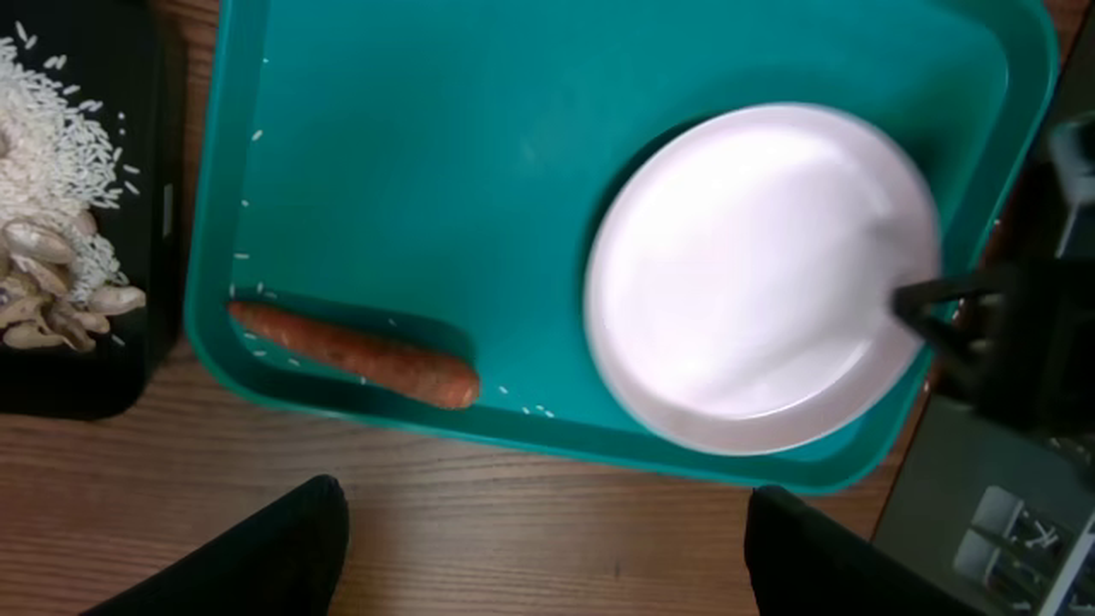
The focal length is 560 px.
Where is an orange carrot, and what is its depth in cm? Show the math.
Location: (420, 373)
Edges: (240, 323), (477, 390)
Span in the image = √((477 − 240)² + (390 − 323)²) = 246 px
Real span ≈ 11.9 cm
Depth = focal length × real span / span in the image = 560 × 11.9 / 246 = 27.1 cm
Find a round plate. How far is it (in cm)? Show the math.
Location: (770, 228)
Edges: (717, 452), (804, 105)
Span in the image = √((804 − 717)² + (452 − 105)²) = 358 px
Real span ≈ 19.5 cm
Depth = focal length × real span / span in the image = 560 × 19.5 / 358 = 30.5 cm
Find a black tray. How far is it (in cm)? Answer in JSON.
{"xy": [124, 48], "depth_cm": 23.7}
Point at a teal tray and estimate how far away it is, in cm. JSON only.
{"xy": [462, 118], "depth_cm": 26.8}
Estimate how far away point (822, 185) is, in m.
0.300
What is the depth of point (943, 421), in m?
0.360
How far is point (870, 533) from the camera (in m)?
0.397
